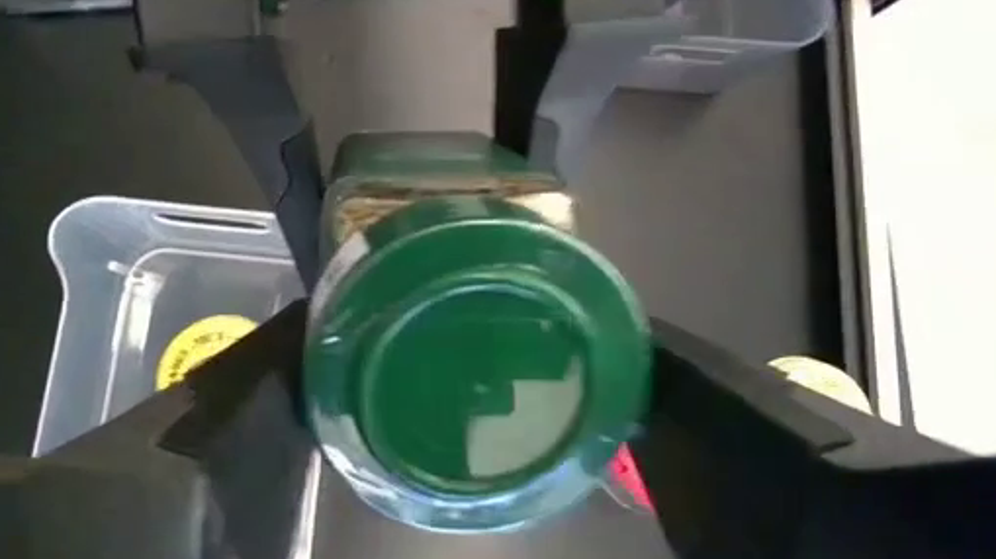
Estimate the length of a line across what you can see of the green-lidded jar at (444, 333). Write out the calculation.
Physical size ≈ 4.3 cm
Edges: (310, 333), (646, 333)
Size in the image = 646 - 310 = 336 px
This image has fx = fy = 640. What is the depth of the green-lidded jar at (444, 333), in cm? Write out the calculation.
Distance = focal length * physical size / size in the image = 640 * 4.3 / 336 = 8.2 cm
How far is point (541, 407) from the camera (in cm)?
8.1
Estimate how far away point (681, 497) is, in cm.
8.1
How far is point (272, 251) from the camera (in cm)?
35.8
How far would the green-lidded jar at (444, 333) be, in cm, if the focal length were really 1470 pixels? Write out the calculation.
Distance = focal length * physical size / size in the image = 1470 * 4.3 / 336 = 18.8 cm
